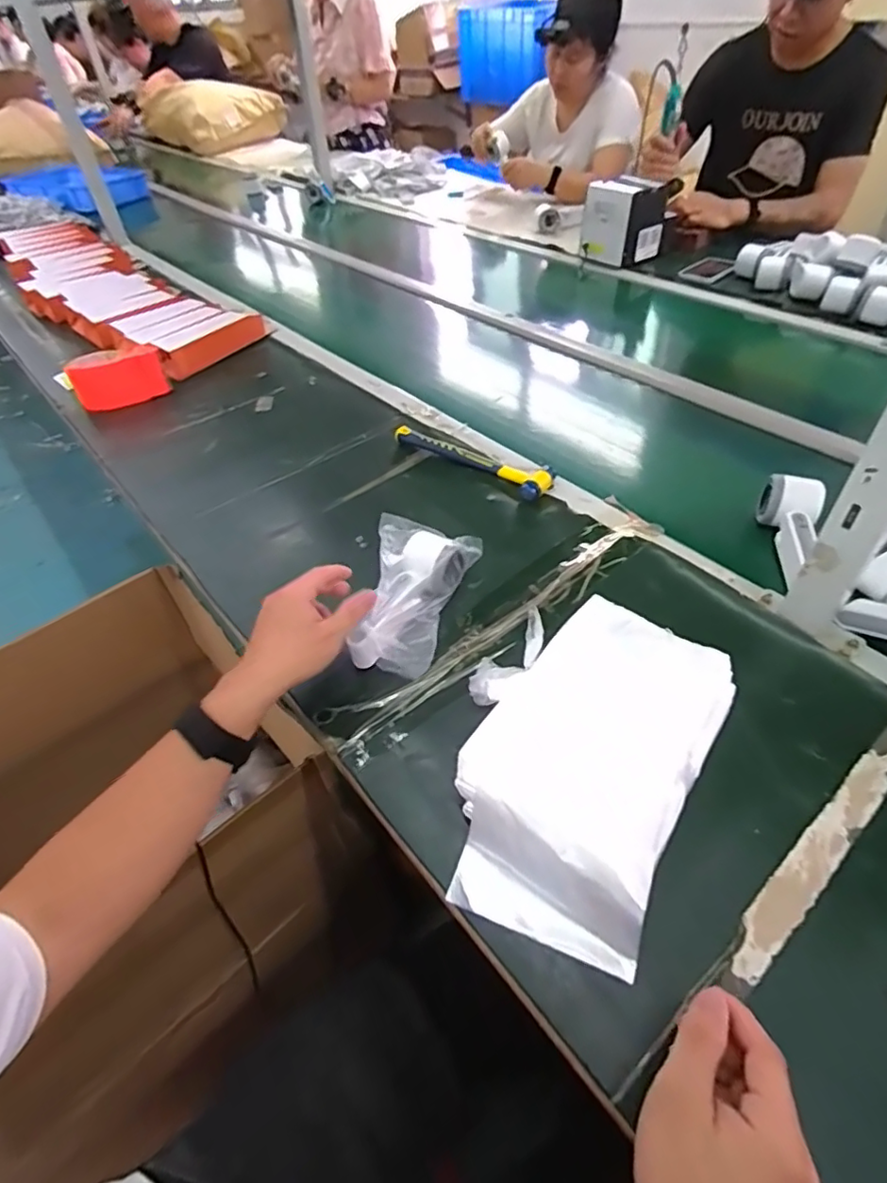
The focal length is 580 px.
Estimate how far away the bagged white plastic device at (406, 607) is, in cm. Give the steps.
Edges: (432, 528), (393, 674)
Physical size across the line of sight ≈ 15.4 cm
Size in the image = √((432 - 393)² + (674 - 528)²) = 151 px
Depth = focal length × physical size / size in the image = 580 × 15.4 / 151 = 59.2 cm
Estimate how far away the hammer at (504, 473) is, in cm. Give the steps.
Edges: (395, 437), (553, 487)
Physical size across the line of sight ≈ 22.4 cm
Size in the image = √((553 - 395)² + (487 - 437)²) = 166 px
Depth = focal length × physical size / size in the image = 580 × 22.4 / 166 = 78.3 cm
